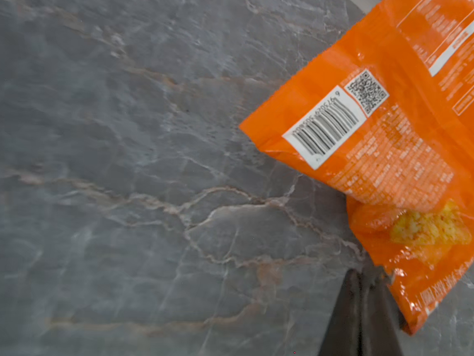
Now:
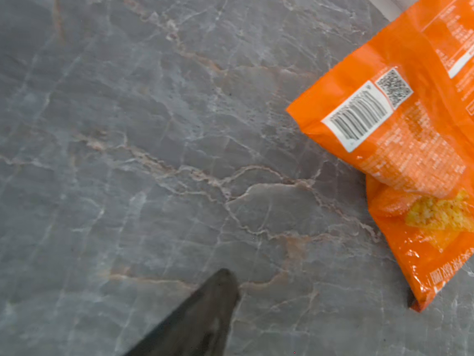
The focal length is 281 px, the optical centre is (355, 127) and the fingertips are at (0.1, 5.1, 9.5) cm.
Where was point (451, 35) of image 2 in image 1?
[431, 28]
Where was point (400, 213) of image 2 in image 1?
[385, 228]
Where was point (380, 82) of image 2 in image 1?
[351, 86]
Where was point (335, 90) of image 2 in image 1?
[298, 100]
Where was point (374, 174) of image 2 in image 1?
[346, 192]
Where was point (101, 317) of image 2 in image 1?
out of view
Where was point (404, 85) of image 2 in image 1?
[379, 88]
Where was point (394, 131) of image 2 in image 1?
[368, 141]
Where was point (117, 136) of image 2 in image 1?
[56, 167]
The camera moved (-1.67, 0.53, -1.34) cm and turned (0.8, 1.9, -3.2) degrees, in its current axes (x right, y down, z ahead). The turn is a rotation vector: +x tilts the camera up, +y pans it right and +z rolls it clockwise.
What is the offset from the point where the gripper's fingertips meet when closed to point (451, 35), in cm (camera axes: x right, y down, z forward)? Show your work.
Match in image 1: (431, 28)
Lens distortion: small
Without the rotation = (431, 28) rotated by (-0.8, -1.9, 3.2) degrees = (426, 37)
Disparity in x = 426 - 451 = -25 px
Pixels from centre = 426 - 355 = 71 px
Depth = (focal length * move right - pixels from centre * move ahead) / disparity = (281 * (-1.67) - 71 * (-1.34)) / (-25) = (-469.27 - (-95.14)) / (-25) = -374.13 / (-25) = 15.0 cm
Right of the camera ~ 5.1 cm
Down from the camera ~ -4.6 cm
From the fingertips = (right, down, depth) - fingertips = (5.1, -4.6, 15.0) - (0.1, 5.1, 9.5) = (5.0, -9.7, 5.5) cm
If I closed now, would that point be between the fingertips? no
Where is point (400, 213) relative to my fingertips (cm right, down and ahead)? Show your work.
Match in image 1: (385, 228)
Lens distortion: small
Without the rotation = (385, 228) rotated by (-0.8, -1.9, 3.2) degrees = (370, 233)
Disparity in x = 370 - 400 = -30 px
Pixels from centre = 370 - 355 = 15 px
Depth = (focal length * move right - pixels from centre * move ahead) / disparity = (281 * (-1.67) - 15 * (-1.34)) / (-30) = (-469.27 - (-20.1)) / (-30) = -449.17 / (-30) = 15.0 cm
Right of the camera ~ 2.4 cm
Down from the camera ~ 4.3 cm
From the fingertips = (right, down, depth) - fingertips = (2.4, 4.3, 15.0) - (0.1, 5.1, 9.5) = (2.3, -0.8, 5.5) cm
If I closed now, would that point be between the fingertips? no
